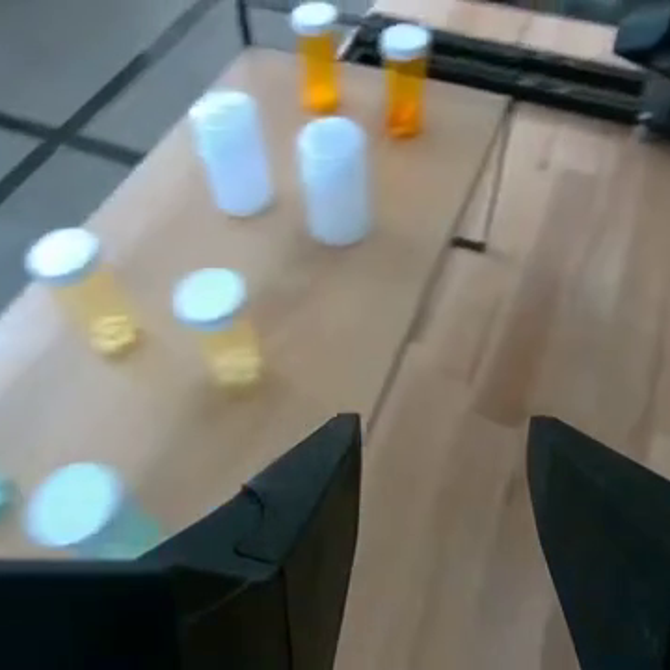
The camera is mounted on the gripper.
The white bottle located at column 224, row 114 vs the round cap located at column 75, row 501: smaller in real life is the round cap.
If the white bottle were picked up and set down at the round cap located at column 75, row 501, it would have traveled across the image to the left.
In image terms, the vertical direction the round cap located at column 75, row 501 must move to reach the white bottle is up.
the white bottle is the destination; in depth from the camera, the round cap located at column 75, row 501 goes farther
